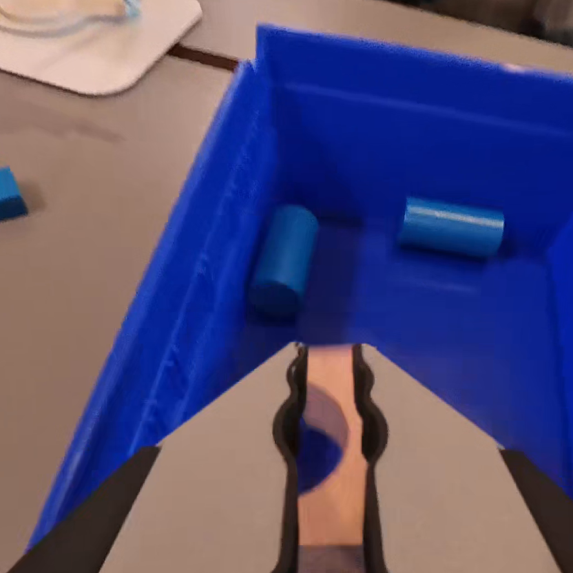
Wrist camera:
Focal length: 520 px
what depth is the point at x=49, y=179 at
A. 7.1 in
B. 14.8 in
B.
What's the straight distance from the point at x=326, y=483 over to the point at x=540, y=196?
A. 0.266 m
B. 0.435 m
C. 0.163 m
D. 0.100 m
A.
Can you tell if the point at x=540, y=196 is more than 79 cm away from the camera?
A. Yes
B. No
B.
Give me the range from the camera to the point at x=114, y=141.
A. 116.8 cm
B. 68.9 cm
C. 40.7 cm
C.
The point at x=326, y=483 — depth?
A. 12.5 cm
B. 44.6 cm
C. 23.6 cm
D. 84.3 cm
A.
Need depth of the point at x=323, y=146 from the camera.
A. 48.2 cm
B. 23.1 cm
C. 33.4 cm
C.
